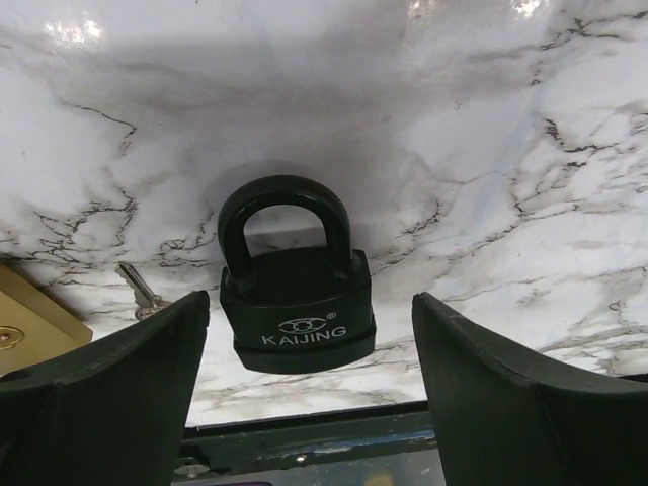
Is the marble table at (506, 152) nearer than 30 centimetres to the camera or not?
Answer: yes
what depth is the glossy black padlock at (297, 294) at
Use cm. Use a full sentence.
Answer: The estimated depth of the glossy black padlock at (297, 294) from the camera is 13.4 centimetres.
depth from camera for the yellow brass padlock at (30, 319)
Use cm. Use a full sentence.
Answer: From the lens, the yellow brass padlock at (30, 319) is about 14.0 centimetres away.
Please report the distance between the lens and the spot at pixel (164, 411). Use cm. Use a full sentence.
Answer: From where the picture was taken, the spot at pixel (164, 411) is about 10.6 centimetres away.
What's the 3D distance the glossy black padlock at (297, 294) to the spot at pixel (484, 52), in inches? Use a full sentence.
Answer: Between the glossy black padlock at (297, 294) and the spot at pixel (484, 52), the distance is 3.5 inches.
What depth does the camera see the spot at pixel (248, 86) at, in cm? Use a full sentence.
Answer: In camera coordinates, the spot at pixel (248, 86) has a depth of 9.9 centimetres.
